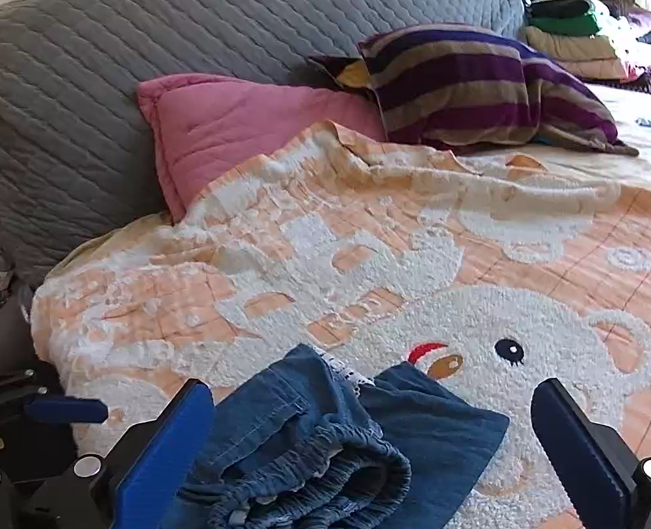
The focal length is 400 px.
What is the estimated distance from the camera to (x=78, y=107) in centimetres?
63.1

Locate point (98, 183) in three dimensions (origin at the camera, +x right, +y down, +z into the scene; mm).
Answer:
(-452, -161, 691)

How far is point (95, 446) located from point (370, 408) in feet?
0.875

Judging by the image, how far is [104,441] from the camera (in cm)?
30.9

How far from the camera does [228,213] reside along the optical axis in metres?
0.640

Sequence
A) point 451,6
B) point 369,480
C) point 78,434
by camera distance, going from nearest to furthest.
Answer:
point 369,480 → point 78,434 → point 451,6

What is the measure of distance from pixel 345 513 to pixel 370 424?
6.9 cm

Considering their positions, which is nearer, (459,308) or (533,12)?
(459,308)

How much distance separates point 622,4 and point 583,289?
6.661 ft

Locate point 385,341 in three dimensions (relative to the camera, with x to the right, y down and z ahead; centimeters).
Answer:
(5.7, 7.3, 37.2)

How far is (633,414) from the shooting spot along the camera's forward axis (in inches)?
9.22

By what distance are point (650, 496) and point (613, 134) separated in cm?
88.9

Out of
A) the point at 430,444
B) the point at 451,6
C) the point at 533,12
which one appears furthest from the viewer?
the point at 533,12

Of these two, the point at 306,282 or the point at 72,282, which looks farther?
the point at 72,282

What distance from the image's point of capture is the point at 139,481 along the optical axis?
68 millimetres

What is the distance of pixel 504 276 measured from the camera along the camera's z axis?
41.7 centimetres

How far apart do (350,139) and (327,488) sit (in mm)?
610

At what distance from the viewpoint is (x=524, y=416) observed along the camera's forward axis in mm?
265

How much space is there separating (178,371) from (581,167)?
72.2 centimetres

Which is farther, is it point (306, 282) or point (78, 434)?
point (306, 282)

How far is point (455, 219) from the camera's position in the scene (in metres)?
0.540

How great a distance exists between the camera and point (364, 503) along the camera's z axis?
0.206 m

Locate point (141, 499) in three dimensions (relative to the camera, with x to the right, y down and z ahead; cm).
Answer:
(-4.1, 4.9, 6.8)
